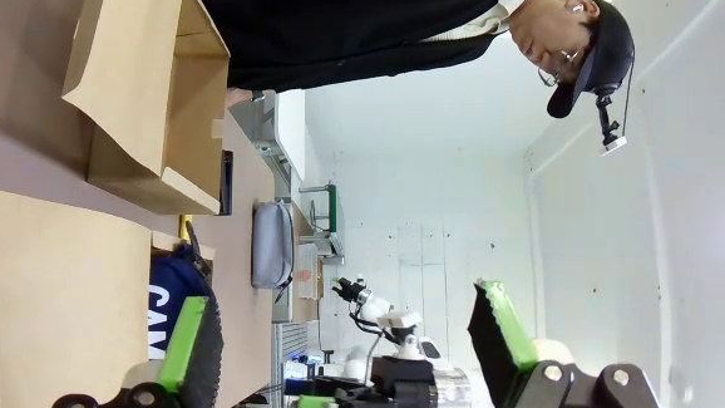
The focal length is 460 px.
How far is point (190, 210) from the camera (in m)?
0.57
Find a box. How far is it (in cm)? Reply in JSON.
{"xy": [142, 64], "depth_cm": 34.8}
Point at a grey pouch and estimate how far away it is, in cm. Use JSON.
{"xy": [271, 242], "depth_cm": 109.3}
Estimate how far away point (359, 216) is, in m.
4.19
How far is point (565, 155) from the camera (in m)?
3.19
